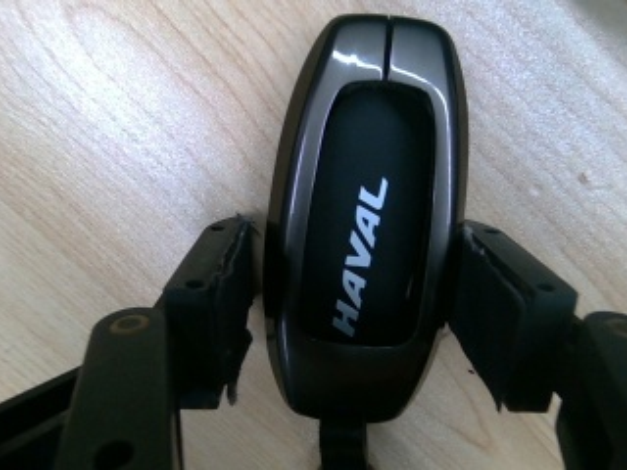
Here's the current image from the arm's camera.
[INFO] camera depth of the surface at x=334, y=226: 8 centimeters
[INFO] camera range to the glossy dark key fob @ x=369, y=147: 8 centimeters
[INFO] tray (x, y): tray not visible
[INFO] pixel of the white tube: not in frame
